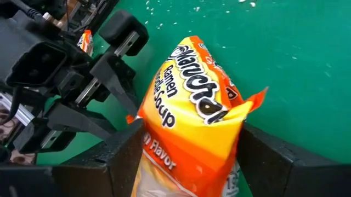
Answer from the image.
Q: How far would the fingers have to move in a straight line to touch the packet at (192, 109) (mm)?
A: About 22 millimeters.
